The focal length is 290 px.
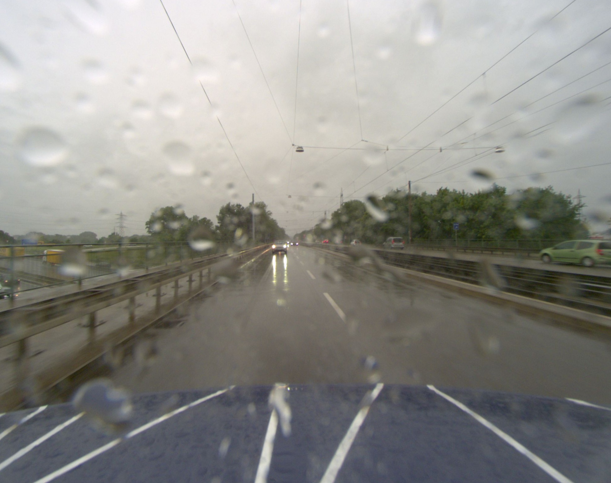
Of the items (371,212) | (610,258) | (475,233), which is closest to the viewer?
(610,258)

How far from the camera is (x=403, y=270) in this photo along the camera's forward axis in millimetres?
13098

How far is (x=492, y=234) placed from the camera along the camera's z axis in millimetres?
37521

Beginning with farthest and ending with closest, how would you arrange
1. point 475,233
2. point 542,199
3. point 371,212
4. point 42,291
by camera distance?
point 371,212 > point 542,199 > point 475,233 > point 42,291

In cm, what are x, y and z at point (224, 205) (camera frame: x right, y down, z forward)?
(-2004, -880, 6868)

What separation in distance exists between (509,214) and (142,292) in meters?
43.0

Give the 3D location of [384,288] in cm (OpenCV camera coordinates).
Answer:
(242, 148, 923)

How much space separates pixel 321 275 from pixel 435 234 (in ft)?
136

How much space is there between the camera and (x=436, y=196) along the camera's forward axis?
5462 centimetres

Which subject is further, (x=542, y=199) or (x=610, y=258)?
(x=542, y=199)

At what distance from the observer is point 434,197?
54638 mm

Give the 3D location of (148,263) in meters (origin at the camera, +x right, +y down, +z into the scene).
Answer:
(-7.75, 1.06, 13.50)

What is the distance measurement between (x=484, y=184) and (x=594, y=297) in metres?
45.1

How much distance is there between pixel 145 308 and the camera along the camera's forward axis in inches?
255

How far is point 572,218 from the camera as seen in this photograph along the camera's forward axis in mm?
52993

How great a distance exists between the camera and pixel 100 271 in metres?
9.88

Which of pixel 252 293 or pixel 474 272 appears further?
pixel 474 272

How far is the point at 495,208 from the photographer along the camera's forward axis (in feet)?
125

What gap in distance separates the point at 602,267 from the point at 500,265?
5.22 m

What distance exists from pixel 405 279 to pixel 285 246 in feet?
72.9

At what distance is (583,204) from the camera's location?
52913mm

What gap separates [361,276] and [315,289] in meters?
3.63

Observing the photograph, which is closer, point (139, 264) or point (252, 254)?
point (139, 264)
